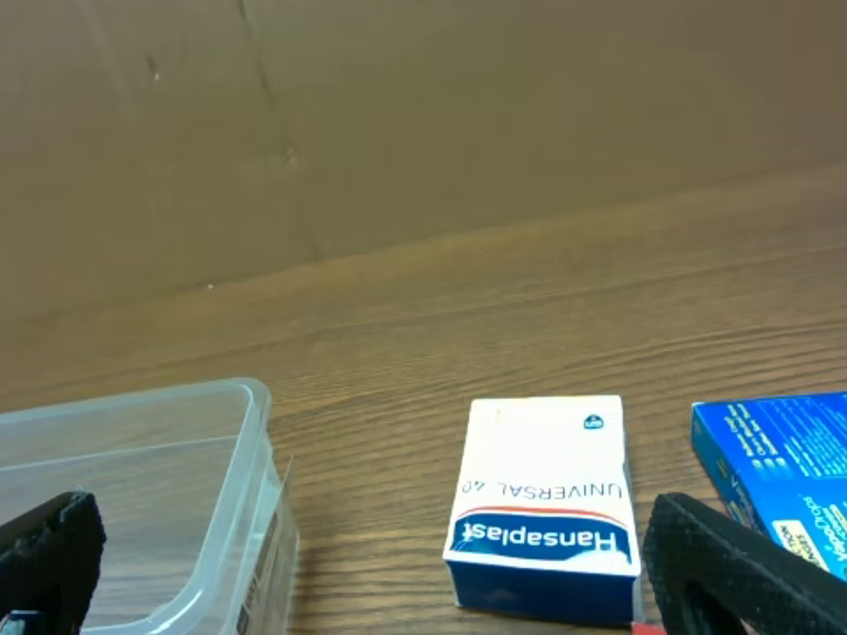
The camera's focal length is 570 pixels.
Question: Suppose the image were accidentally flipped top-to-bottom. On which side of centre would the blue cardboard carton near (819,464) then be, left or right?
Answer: Right

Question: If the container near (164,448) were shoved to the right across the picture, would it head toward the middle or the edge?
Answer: The middle

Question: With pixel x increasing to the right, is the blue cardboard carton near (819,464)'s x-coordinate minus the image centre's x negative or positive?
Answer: Positive

